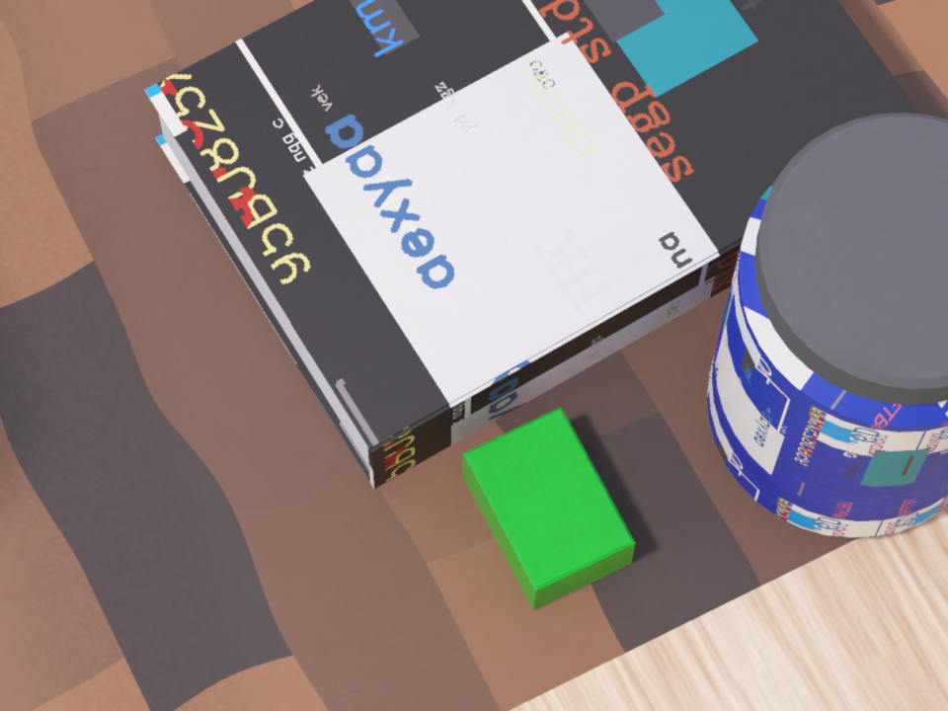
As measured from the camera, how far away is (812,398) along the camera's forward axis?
0.684 m

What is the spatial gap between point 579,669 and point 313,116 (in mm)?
170

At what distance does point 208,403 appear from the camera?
786 mm

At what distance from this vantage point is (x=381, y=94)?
2.575ft

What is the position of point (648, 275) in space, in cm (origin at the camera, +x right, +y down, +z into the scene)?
(4.8, -2.2, 76.6)

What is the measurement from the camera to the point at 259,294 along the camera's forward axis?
79.6cm

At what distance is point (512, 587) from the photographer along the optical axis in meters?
0.767

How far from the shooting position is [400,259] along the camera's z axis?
2.516 feet

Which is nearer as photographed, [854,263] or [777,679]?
[854,263]

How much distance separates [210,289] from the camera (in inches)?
31.41

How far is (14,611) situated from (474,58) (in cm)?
20.0

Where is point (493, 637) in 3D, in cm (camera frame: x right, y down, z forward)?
(0.5, 7.7, 76.2)

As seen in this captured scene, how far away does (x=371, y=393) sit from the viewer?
75.3 cm

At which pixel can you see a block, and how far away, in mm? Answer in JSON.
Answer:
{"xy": [547, 509], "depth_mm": 754}

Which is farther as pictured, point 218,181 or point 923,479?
point 218,181

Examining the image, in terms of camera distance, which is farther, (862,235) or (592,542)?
(592,542)

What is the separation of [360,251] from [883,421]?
0.163m

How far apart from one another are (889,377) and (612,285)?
0.119 m
